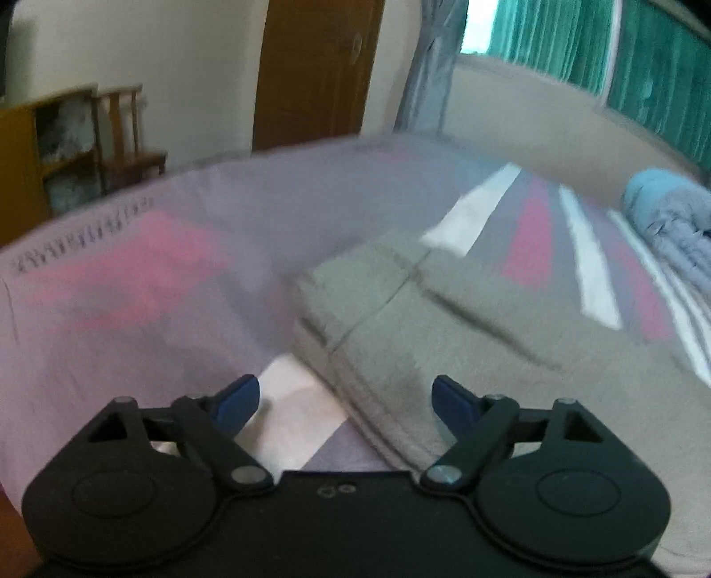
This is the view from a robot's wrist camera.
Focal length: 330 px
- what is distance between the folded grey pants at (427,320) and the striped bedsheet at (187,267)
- approximately 0.187 metres
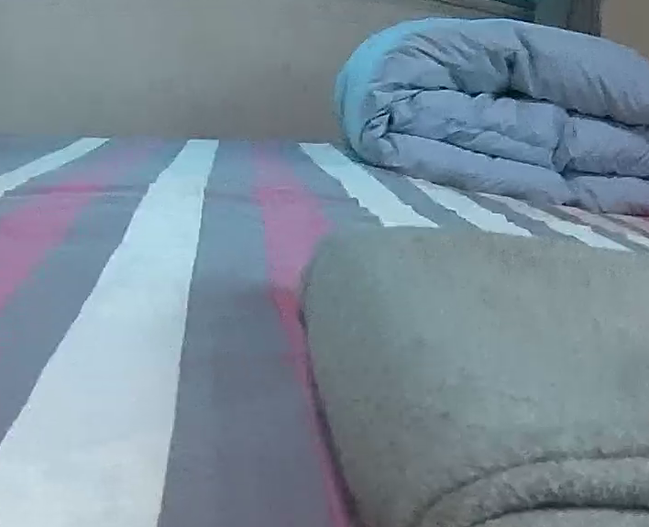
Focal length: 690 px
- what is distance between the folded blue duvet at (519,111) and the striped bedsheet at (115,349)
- approximately 0.828 metres
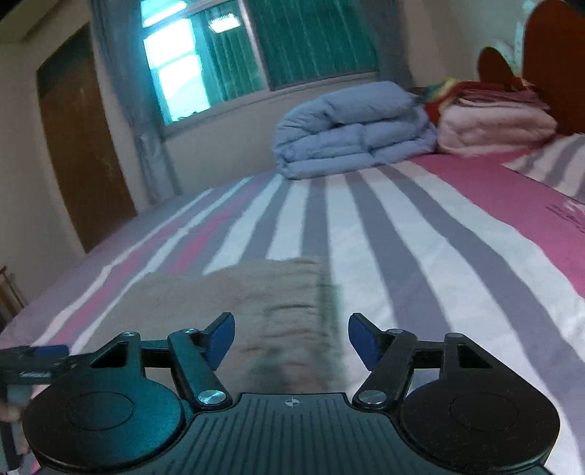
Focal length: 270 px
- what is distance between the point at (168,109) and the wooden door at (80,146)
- approximately 0.863 metres
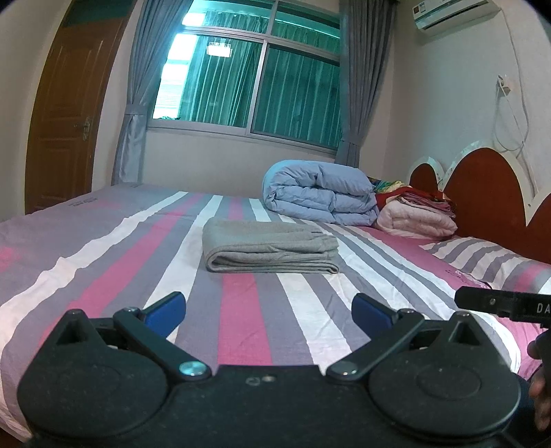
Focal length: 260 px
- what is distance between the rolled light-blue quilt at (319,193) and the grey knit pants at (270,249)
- approximately 0.722 metres
